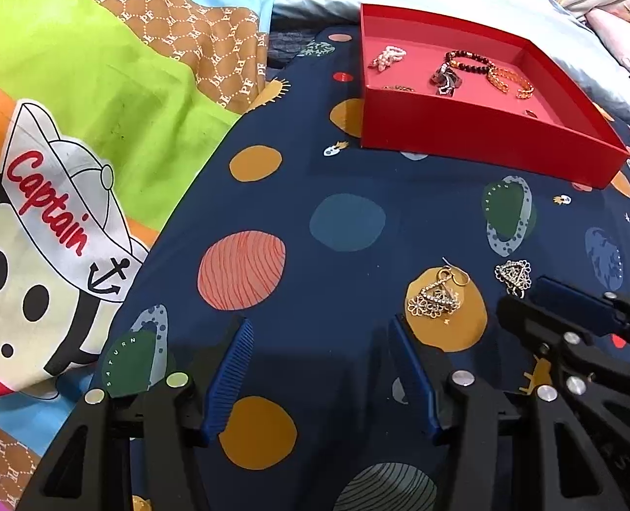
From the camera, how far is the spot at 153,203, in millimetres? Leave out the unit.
212
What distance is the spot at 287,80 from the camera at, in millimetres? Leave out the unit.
246
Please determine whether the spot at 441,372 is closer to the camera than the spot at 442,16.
yes
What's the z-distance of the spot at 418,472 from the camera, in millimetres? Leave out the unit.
101
